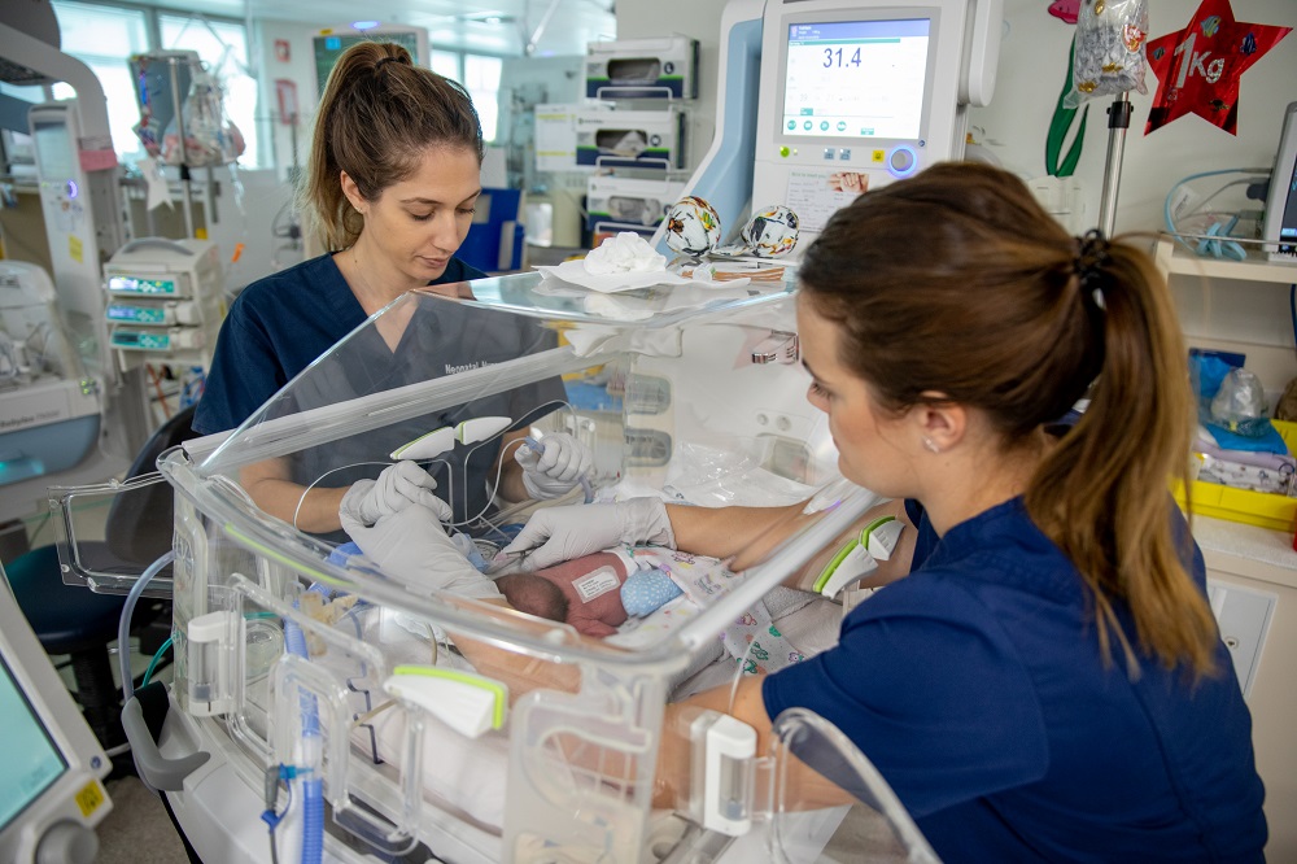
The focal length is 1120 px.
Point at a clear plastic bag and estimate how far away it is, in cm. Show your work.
Position in the image: (204, 127)
Edge pixels: (200, 166), (209, 73)
Size in the image = √((209 − 200)² + (166 − 73)²) = 93 px
Physical size ≈ 24.5 cm
Distance = focal length × physical size ÷ size in the image = 1120 × 24.5 ÷ 93 = 295.1 cm
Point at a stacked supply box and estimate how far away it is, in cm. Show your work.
Position in the image: (630, 139)
Edge pixels: (576, 138), (684, 139)
Size in the image = √((684 − 576)² + (139 − 138)²) = 108 px
Physical size ≈ 25.2 cm
Distance = focal length × physical size ÷ size in the image = 1120 × 25.2 ÷ 108 = 261.3 cm
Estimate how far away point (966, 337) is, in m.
1.037
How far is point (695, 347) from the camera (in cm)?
153.4
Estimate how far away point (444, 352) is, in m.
1.426
